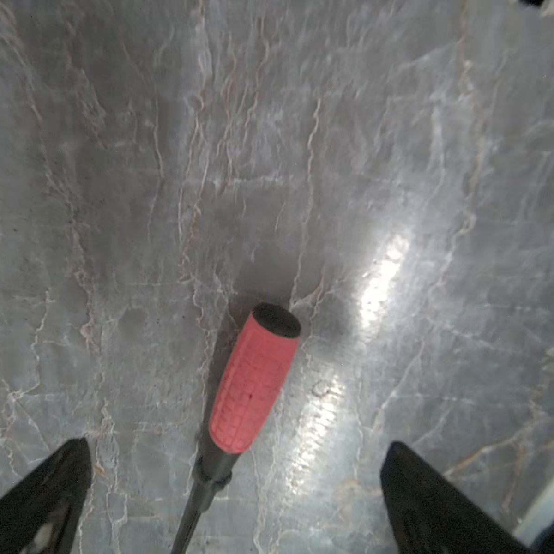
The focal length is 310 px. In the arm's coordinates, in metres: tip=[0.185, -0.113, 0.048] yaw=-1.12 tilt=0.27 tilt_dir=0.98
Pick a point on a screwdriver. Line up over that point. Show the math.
Screwdriver: pixel (262, 352)
Spot straight below the gripper: (242, 405)
Error right in the image ≈ 0.007 m
Error up in the image ≈ 0.021 m
Image right, in the arm's axes = (cos(yaw), sin(yaw)) = (cos(-1.12), sin(-1.12)) = (0.436, -0.900)
Image up, in the arm's axes = (-sin(yaw), cos(yaw)) = (0.900, 0.436)
Move = error right × image right + error up × image up = 0.007 × (0.436, -0.900) + 0.021 × (0.900, 0.436) = (0.022, 0.003) m
New position = tip + move = (0.185, -0.113) + (0.022, 0.003) = (0.207, -0.110) m
Length of the move = √(0.022² + 0.003²) = 0.022 m
Already lined up (within 0.02 m)? 0.022 ≥ 0.02, so no
